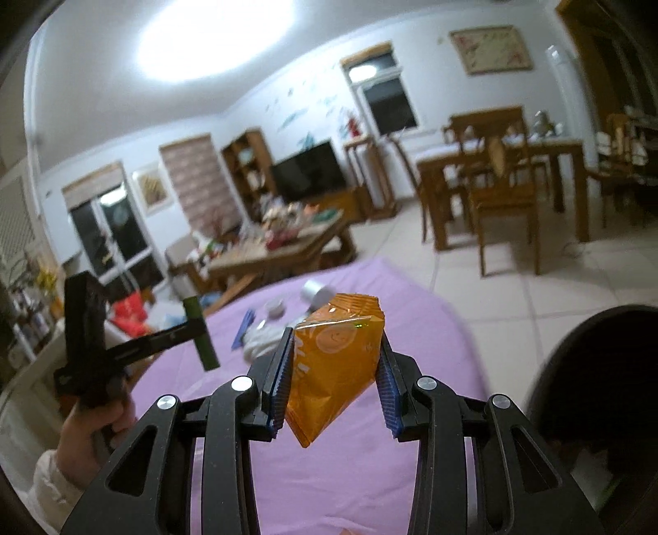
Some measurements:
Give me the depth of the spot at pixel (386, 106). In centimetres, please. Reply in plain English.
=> In camera coordinates, the spot at pixel (386, 106) has a depth of 304.1 centimetres.
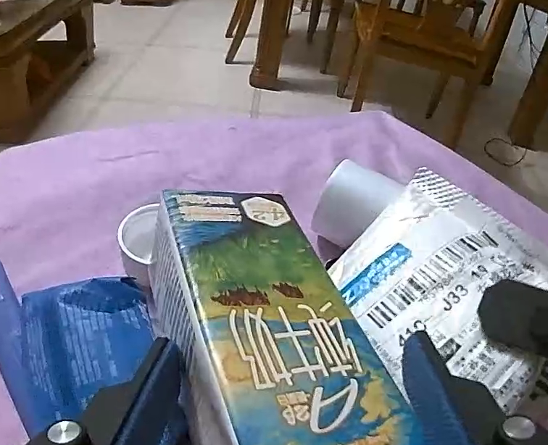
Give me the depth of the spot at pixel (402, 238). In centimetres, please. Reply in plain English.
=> In camera coordinates, the spot at pixel (402, 238) has a depth of 14.4 centimetres.
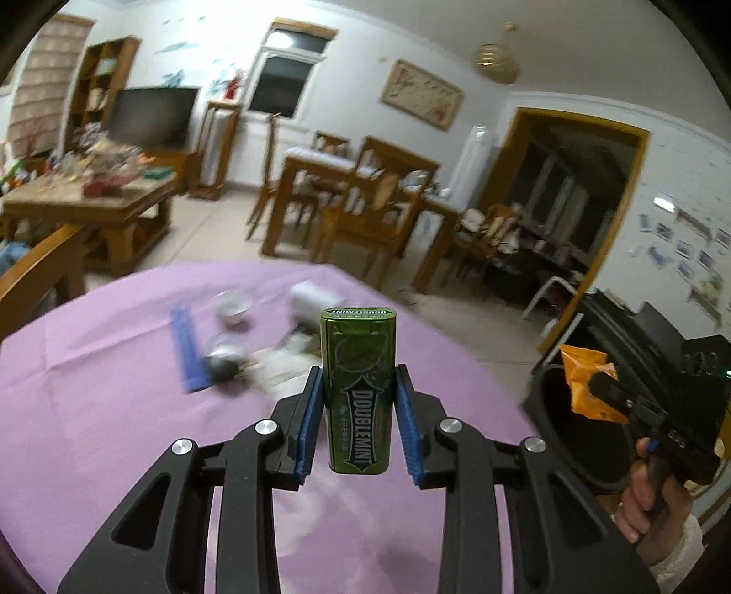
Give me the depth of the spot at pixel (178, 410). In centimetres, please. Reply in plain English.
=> In camera coordinates, the spot at pixel (178, 410) has a depth of 18.2 centimetres.
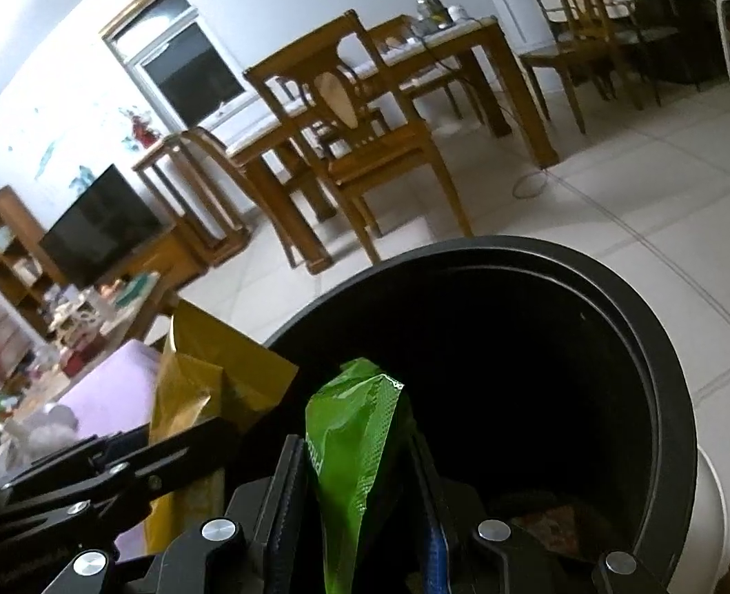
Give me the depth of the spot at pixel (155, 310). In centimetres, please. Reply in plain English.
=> In camera coordinates, the spot at pixel (155, 310) has a depth of 220.6 centimetres.
